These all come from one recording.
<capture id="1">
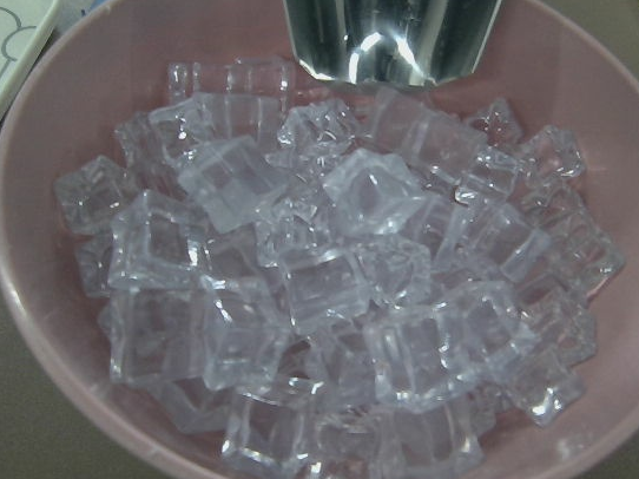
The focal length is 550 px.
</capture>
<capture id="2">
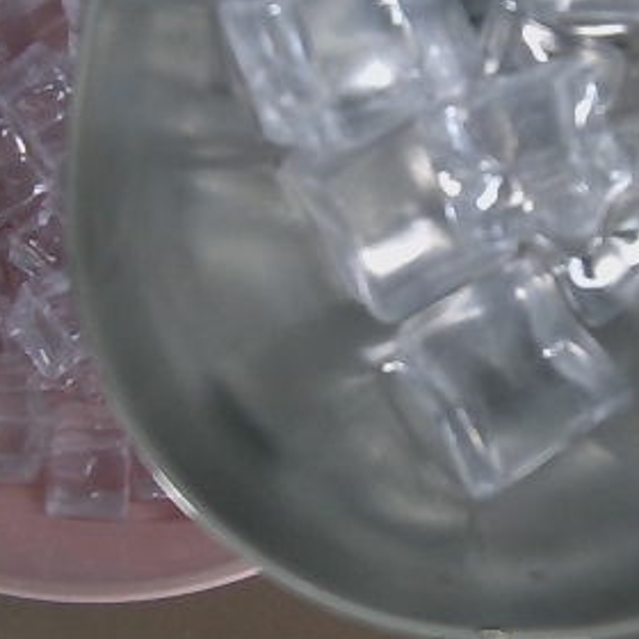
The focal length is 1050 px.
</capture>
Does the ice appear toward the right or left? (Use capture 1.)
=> left
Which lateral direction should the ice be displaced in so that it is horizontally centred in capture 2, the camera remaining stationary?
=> left
